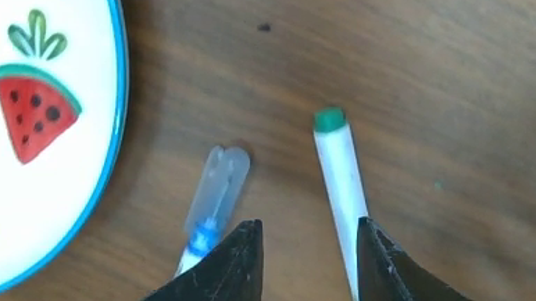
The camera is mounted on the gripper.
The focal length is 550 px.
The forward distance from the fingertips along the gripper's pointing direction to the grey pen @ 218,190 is 1.8 inches.
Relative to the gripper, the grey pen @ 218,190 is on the left.
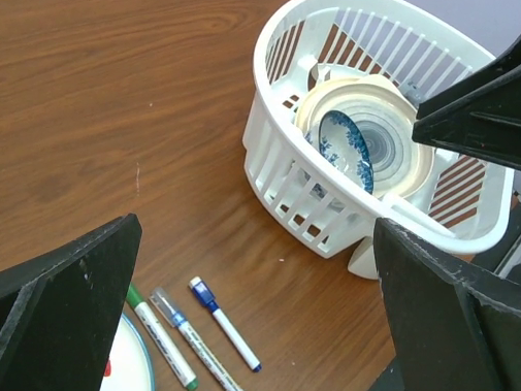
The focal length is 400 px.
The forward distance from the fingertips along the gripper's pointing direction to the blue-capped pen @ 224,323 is 2.6 inches.
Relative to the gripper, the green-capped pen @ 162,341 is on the left.
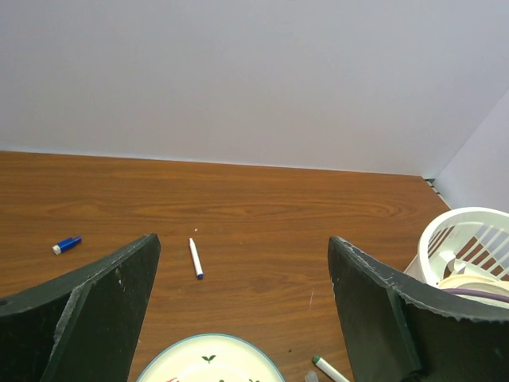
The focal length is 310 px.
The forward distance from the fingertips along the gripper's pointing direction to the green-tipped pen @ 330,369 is 1.0 inches.
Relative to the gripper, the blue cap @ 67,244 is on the left.
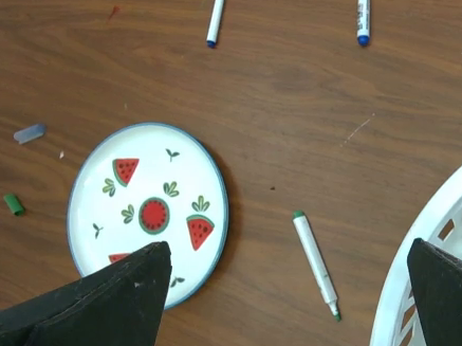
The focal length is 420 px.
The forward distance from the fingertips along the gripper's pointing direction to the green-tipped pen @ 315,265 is 5.0 inches.
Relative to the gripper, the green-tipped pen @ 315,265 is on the right.
